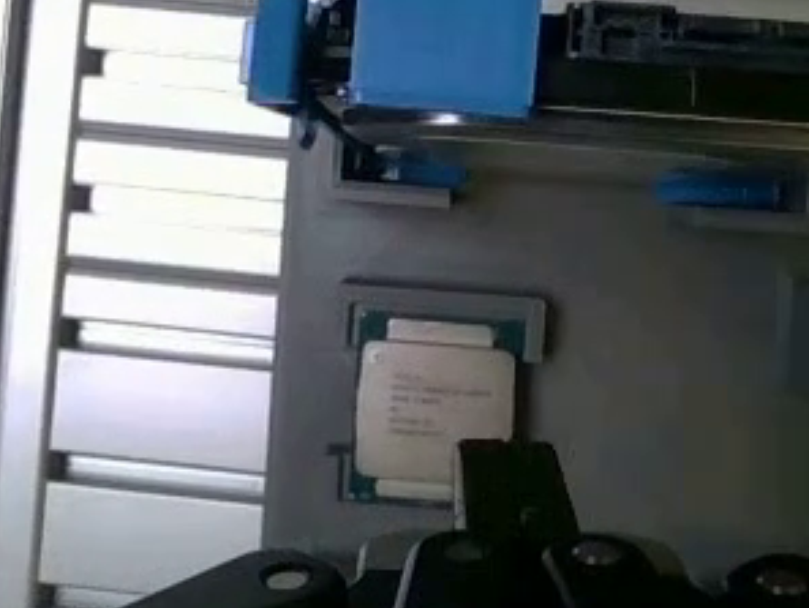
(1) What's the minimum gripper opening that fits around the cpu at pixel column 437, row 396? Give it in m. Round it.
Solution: 0.04 metres.
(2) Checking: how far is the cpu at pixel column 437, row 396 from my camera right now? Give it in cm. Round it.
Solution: 28 centimetres.
